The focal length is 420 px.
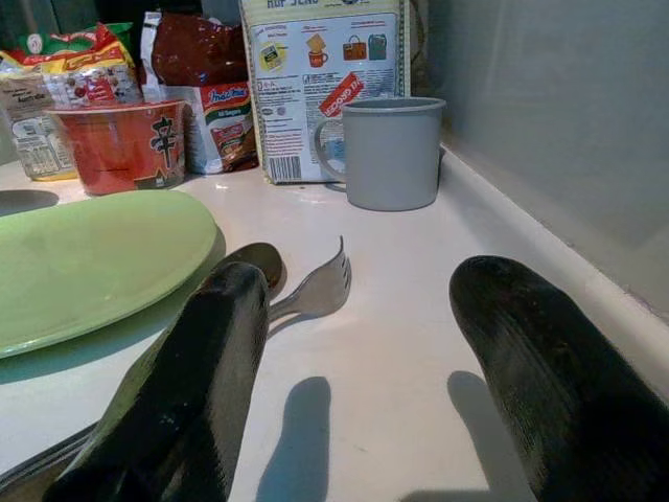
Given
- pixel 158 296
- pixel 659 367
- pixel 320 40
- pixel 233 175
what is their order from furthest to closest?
pixel 233 175
pixel 320 40
pixel 158 296
pixel 659 367

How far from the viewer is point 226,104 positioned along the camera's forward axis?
457 mm

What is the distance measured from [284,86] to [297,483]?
1.107 feet

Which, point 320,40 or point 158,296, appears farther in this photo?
point 320,40

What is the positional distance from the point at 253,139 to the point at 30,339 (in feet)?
1.205

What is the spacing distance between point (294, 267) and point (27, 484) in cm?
15.8

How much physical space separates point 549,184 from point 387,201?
15.1cm

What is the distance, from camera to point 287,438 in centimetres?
13.9

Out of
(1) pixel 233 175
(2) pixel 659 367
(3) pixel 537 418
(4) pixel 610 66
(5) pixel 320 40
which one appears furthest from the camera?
(1) pixel 233 175

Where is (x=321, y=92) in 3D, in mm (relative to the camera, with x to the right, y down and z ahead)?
(-12, -141, 381)

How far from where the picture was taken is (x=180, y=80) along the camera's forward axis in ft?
1.487

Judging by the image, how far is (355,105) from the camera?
0.367m

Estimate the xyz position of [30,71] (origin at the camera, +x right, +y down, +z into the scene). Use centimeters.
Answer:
(-33.6, -19.5, 46.2)

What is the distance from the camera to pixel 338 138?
15.64 inches

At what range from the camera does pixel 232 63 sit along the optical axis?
0.450 meters

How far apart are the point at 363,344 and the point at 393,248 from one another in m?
0.104

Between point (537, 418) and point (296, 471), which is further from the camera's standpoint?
point (296, 471)

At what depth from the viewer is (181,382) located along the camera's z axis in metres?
0.061

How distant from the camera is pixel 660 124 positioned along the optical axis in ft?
0.417

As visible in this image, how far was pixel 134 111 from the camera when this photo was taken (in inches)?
15.07

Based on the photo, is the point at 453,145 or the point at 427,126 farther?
the point at 453,145

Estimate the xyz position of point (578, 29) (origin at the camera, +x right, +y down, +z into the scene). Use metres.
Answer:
(0.096, -0.086, 0.165)

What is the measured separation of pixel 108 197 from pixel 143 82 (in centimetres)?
20.0
